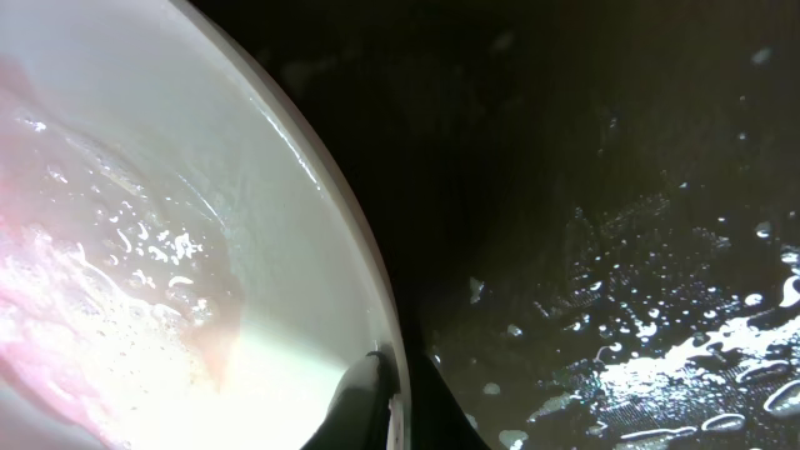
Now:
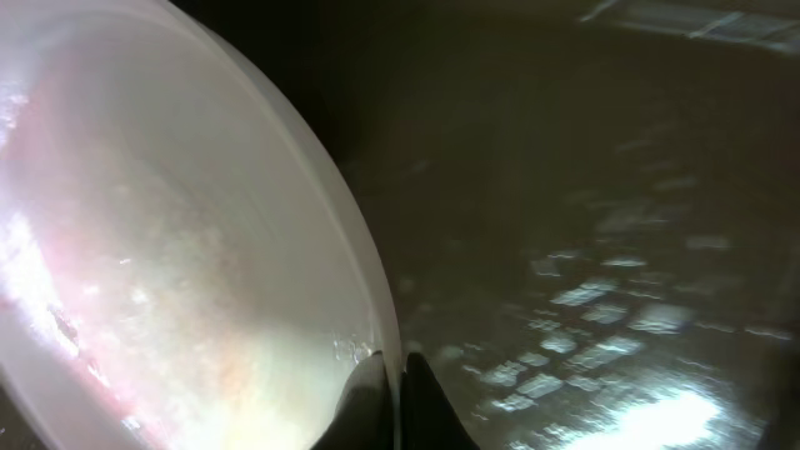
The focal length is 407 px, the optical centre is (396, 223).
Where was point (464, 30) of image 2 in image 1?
out of view
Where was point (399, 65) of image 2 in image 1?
out of view
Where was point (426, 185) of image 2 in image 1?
[506, 93]
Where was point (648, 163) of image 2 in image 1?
out of view
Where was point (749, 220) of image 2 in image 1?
out of view
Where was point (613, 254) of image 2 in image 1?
out of view
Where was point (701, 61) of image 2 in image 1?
out of view
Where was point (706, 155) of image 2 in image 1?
out of view
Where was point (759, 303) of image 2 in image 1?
out of view
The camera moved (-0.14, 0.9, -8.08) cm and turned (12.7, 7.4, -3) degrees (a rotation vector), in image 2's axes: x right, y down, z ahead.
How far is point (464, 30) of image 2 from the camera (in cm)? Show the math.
Same point in image 1: out of view, so can't triangulate
Depth: about 14.4 cm
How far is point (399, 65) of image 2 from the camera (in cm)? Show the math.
Same point in image 1: out of view, so can't triangulate
Depth: about 14.9 cm
